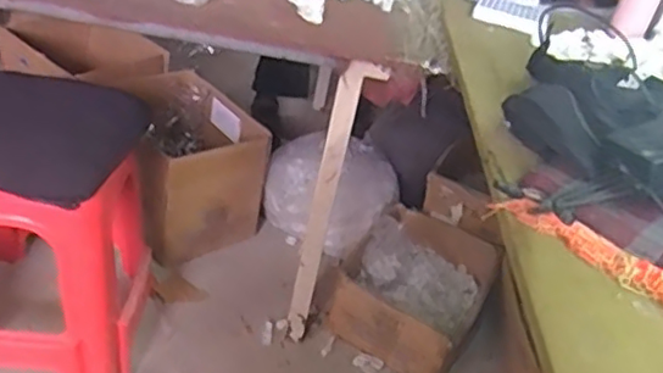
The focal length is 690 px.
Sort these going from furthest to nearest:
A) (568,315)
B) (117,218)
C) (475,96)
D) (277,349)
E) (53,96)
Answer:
1. (277,349)
2. (117,218)
3. (53,96)
4. (475,96)
5. (568,315)

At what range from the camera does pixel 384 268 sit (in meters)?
1.565

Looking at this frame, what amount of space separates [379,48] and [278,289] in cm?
68.1

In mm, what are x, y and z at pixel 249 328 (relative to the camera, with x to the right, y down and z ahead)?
(-182, 314, 1536)

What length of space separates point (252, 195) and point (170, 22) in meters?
0.617

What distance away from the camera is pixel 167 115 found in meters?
1.787

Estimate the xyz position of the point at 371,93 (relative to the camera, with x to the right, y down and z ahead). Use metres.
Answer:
(0.070, -0.164, 1.224)

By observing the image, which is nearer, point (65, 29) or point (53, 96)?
point (53, 96)

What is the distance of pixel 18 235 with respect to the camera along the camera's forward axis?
58.57 inches

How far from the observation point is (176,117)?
178.1cm

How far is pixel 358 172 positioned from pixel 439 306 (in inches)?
15.08

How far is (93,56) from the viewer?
1.813 meters

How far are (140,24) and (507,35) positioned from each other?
1.991ft

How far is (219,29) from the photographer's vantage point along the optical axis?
1.170 m

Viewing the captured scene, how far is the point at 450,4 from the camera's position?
4.077 ft

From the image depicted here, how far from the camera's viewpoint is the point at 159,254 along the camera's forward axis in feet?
5.186

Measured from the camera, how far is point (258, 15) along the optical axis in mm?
1194

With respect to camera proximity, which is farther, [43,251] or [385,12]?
[43,251]

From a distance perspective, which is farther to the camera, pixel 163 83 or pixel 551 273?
pixel 163 83

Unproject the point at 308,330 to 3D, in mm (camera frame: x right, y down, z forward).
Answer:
(-50, 323, 1556)

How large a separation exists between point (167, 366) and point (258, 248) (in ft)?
1.380

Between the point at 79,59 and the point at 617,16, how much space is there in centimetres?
129.6

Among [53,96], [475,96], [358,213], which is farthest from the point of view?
[358,213]
